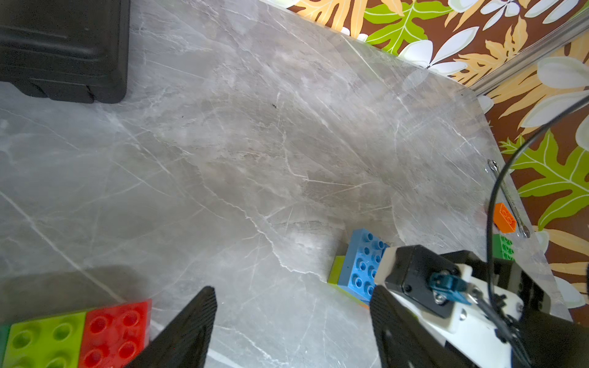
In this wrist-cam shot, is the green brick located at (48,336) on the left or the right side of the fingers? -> left
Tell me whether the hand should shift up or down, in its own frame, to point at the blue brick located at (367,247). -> down
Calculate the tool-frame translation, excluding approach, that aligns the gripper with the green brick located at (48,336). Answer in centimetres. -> left by 13.9 and down by 3.8
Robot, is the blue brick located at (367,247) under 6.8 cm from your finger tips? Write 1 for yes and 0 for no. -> 0
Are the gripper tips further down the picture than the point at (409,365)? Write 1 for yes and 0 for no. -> 0
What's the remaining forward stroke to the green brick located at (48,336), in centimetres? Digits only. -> 0.5
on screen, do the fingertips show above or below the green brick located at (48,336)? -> above
